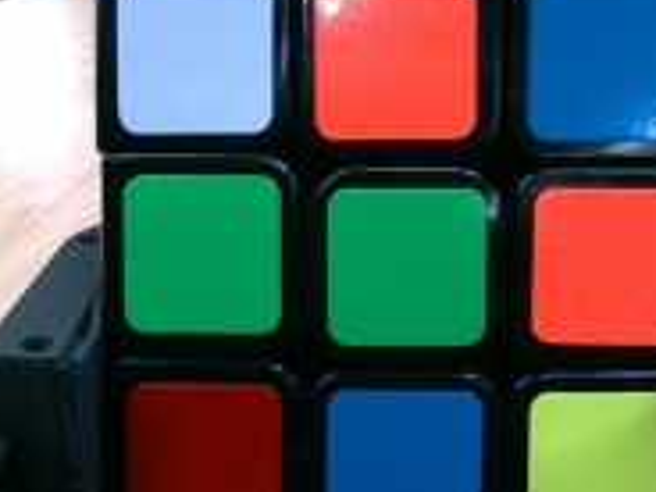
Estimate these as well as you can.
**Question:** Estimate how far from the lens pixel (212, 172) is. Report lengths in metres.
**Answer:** Relative to the camera, pixel (212, 172) sits at a depth of 0.075m.

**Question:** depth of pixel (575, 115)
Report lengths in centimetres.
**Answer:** Looking through the camera, pixel (575, 115) is about 7.5cm away.

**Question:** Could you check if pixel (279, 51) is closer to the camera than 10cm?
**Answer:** Yes.

